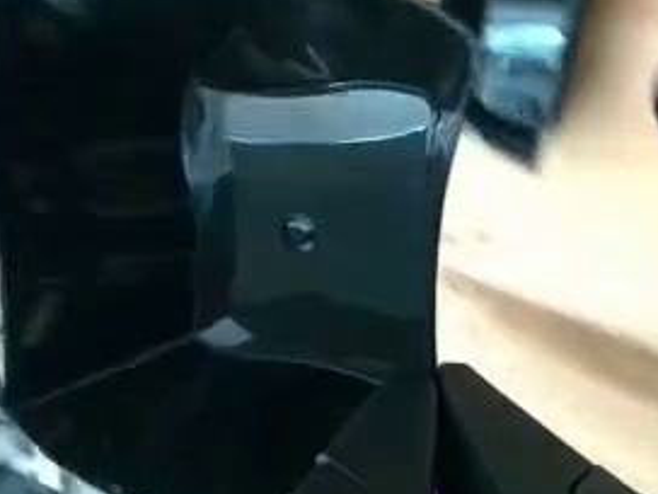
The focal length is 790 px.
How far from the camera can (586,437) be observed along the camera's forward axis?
24.6 cm

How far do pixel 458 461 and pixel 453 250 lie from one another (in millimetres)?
219

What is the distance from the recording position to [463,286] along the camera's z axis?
0.977ft

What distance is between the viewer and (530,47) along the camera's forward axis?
0.240 m

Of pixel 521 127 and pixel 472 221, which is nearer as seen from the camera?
pixel 521 127

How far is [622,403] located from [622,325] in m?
0.024

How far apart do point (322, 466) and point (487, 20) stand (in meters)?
0.214

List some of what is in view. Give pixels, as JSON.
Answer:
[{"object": "square dish", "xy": [228, 216]}]

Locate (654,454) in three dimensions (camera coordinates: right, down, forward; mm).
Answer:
(96, 61, 223)

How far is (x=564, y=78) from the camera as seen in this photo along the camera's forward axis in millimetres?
231

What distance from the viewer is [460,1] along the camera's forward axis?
0.261 m

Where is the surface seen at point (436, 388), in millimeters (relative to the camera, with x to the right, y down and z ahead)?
(13, 17, 95)

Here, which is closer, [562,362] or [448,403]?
[448,403]

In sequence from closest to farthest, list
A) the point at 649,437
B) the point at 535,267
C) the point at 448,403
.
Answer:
the point at 448,403
the point at 649,437
the point at 535,267

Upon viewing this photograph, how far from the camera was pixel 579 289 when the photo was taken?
9.57 inches

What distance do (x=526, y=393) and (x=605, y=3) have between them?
131 mm

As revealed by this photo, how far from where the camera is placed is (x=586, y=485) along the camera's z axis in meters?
0.069

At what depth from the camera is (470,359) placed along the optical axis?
29.8 cm
